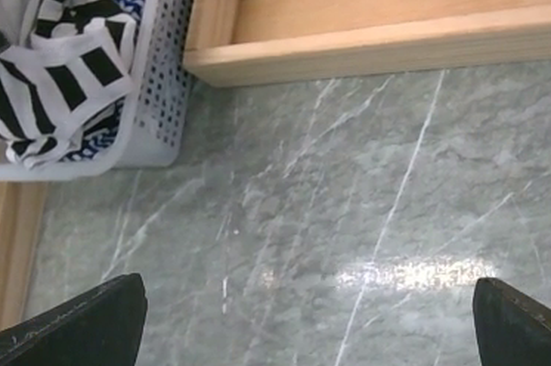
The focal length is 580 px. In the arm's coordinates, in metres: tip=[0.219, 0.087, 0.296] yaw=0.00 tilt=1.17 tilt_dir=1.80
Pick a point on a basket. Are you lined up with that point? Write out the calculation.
Basket: pixel (155, 106)
Going straight down, the gripper lands at: (528, 332)
Gap right in the image ≈ -0.296 m
Gap up in the image ≈ 0.205 m
Image right, in the arm's axes = (cos(yaw), sin(yaw)) = (cos(0.00), sin(0.00)) = (1.000, 0.000)
Image up, in the arm's axes = (-sin(yaw), cos(yaw)) = (0.000, 1.000)
Move = gap right · image right + gap up · image up = -0.296 · (1.000, 0.000) + 0.205 · (0.000, 1.000) = (-0.296, 0.205) m
Target = tip + move = (0.219, 0.087) + (-0.296, 0.205) = (-0.077, 0.292) m
Length of the move = √((-0.296)² + 0.205²) = 0.360 m
Lined up (within 0.02 m)? 0.360 ≥ 0.02, so no
